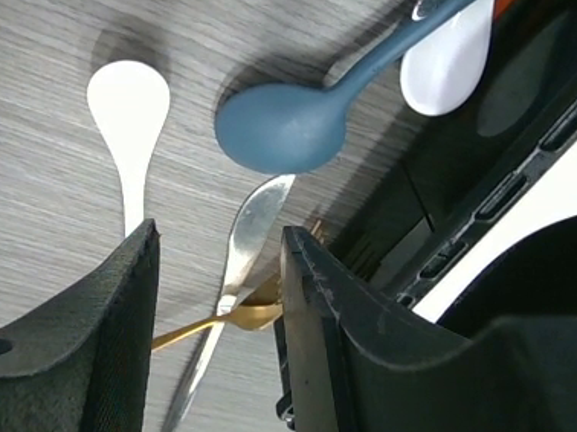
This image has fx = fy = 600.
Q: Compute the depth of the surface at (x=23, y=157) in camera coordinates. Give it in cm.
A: 20.0cm.
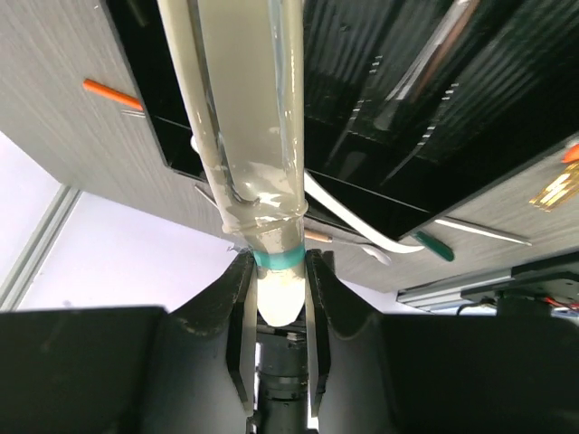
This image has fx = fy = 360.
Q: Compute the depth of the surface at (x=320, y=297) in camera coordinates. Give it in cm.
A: 9.8cm.
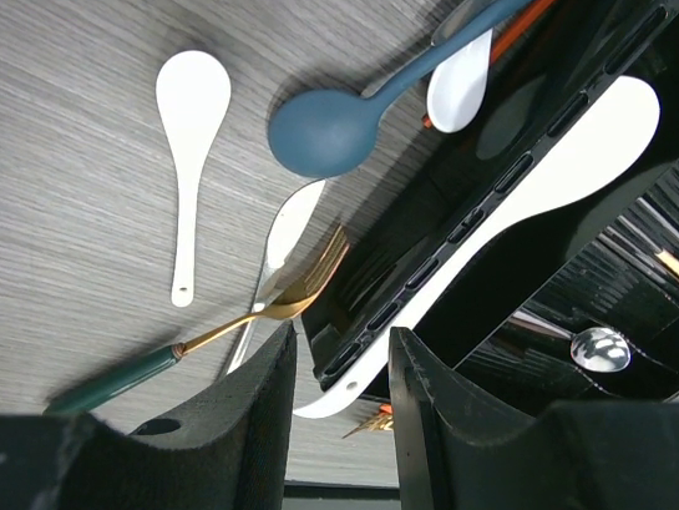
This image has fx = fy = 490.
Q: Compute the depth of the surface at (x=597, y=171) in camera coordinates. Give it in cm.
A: 21.5cm.
